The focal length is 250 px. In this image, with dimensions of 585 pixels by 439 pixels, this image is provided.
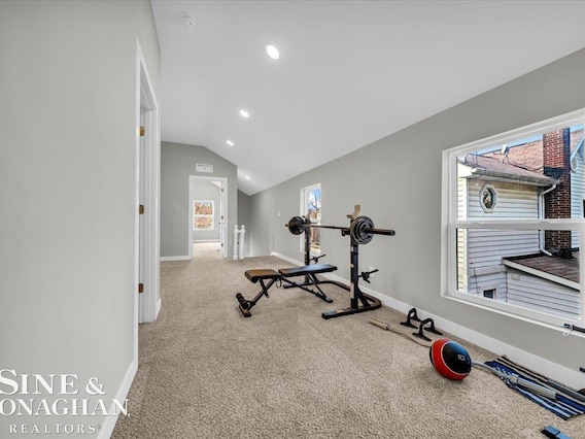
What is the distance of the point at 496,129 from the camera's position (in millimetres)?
2034

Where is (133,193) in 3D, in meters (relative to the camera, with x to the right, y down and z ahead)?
(-1.01, -0.17, 1.61)

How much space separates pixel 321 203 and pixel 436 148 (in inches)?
98.0

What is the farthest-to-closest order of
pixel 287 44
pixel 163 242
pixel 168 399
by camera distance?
pixel 163 242, pixel 287 44, pixel 168 399

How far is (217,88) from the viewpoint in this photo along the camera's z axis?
12.7ft

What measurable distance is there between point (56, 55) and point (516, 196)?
2.96 meters

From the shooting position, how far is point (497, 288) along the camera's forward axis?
7.25 ft

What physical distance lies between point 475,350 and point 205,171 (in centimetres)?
672

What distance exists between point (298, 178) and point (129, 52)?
4495 mm

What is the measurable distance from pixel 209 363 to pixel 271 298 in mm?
1604

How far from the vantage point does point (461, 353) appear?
5.55 ft

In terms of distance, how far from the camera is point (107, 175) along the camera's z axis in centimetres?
123

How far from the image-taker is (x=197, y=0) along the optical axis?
235 centimetres

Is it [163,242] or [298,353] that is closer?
[298,353]

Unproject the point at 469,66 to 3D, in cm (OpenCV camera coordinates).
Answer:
(140, -121, 195)

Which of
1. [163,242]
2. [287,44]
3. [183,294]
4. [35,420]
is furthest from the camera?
[163,242]

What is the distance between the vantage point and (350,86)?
2.65 m

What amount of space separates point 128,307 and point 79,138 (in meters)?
1.06

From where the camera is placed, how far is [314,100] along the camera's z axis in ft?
10.3

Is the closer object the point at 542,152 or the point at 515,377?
the point at 515,377

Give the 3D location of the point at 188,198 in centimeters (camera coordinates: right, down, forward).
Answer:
(-274, -56, 668)

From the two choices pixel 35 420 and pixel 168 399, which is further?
pixel 168 399

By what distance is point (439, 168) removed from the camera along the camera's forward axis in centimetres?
251
